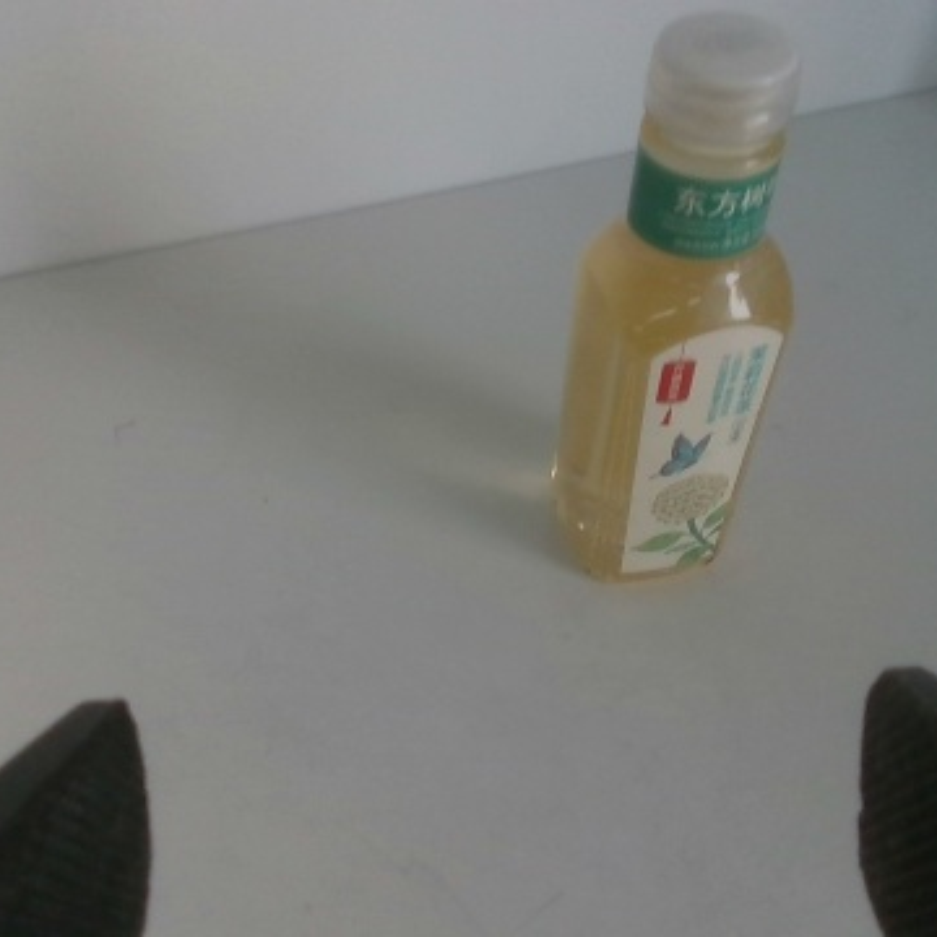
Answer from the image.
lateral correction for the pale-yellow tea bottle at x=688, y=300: 2 inches to the right
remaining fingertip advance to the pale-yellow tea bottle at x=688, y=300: 9 inches
